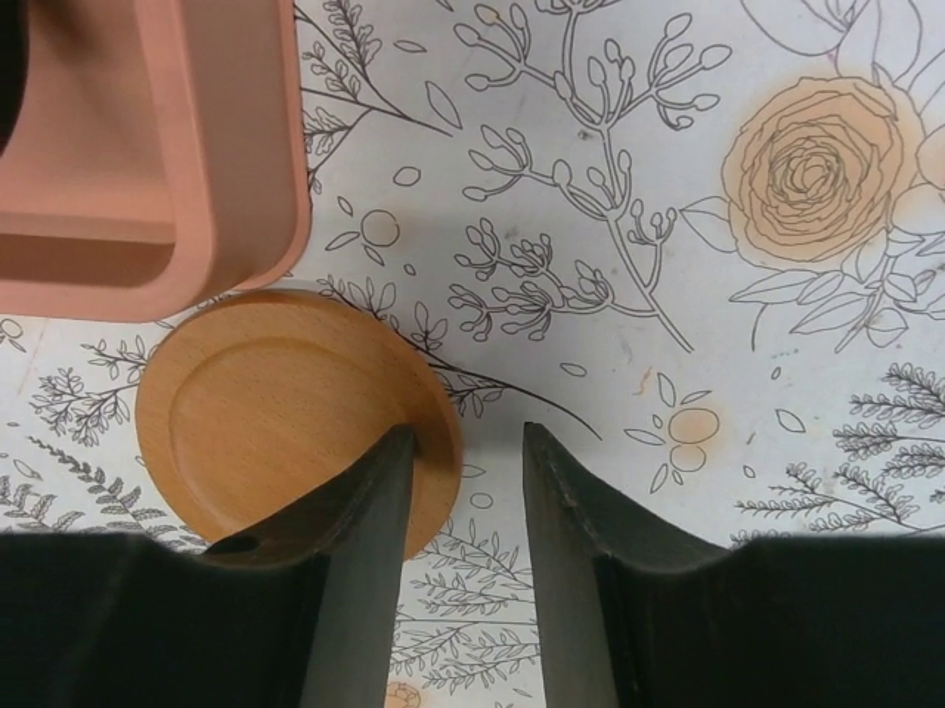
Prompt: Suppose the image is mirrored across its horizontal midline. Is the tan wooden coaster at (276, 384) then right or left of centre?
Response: Left

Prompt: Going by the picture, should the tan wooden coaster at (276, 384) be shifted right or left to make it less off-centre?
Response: Right

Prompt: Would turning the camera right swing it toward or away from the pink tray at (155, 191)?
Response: Away from

